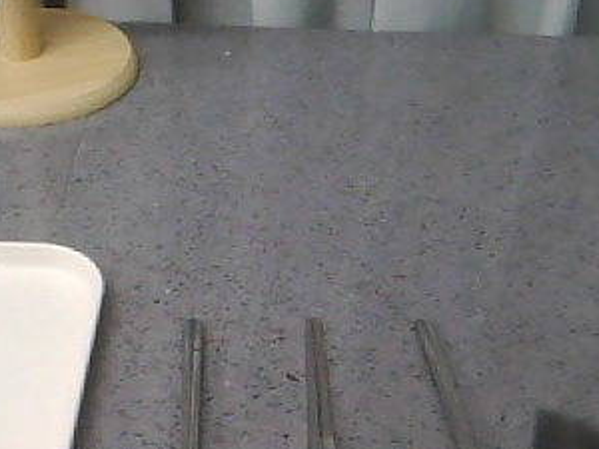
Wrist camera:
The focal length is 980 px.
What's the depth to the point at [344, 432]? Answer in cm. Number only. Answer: 40.0
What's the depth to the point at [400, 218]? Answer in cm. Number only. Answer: 52.6
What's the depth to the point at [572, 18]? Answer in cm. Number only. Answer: 72.5
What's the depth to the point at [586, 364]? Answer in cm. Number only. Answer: 44.2
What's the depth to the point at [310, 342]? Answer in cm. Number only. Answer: 44.0
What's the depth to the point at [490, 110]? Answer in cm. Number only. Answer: 62.7
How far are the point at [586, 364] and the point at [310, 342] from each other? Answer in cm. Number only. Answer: 12.1
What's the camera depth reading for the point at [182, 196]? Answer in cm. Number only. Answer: 52.9
